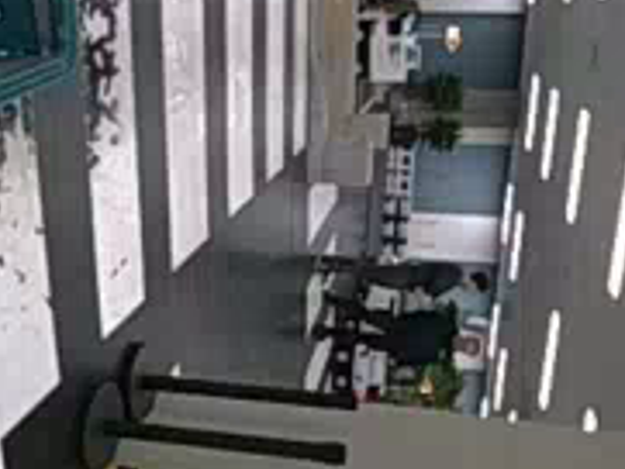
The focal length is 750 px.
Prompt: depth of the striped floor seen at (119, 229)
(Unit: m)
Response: 2.693

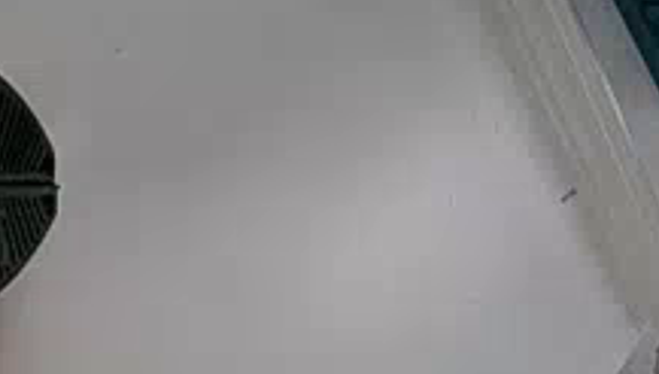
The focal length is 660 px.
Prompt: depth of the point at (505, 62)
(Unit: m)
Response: 0.380

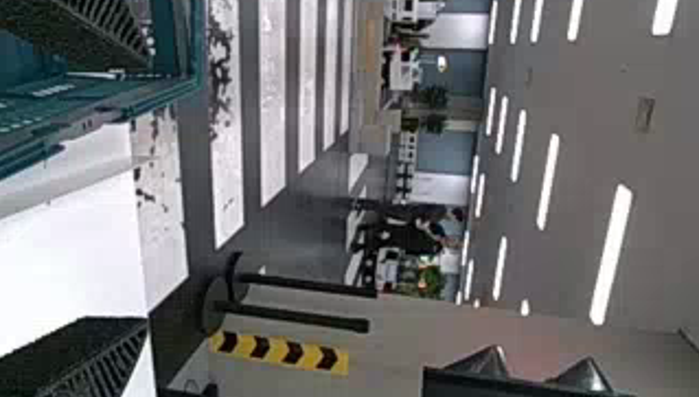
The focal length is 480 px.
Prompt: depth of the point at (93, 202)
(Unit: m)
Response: 0.520

